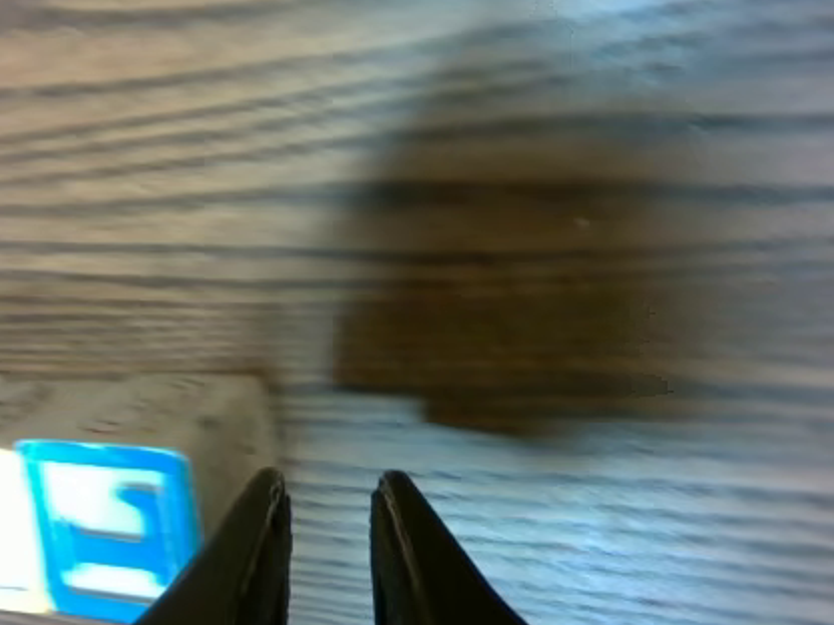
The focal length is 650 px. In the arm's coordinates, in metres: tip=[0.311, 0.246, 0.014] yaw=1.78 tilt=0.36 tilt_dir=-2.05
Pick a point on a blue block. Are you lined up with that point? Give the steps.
Blue block: at (113, 493)
Where the gripper would land: (361, 440)
Error right in the image ≈ -0.030 m
Error up in the image ≈ 0.001 m
Image right, in the arm's axes = (cos(yaw), sin(yaw)) = (cos(1.78), sin(1.78)) = (-0.208, 0.978)
Image up, in the arm's axes = (-sin(yaw), cos(yaw)) = (-0.978, -0.208)
Move = error right × image right + error up × image up = -0.030 × (-0.208, 0.978) + 0.001 × (-0.978, -0.208) = (0.005, -0.030) m
Goal = tip + move = (0.311, 0.246) + (0.005, -0.030) = (0.316, 0.216) m
Length of the move = √(0.005² + (-0.030)²) = 0.030 m
Lined up (within 0.02 m)? 0.030 ≥ 0.02, so no
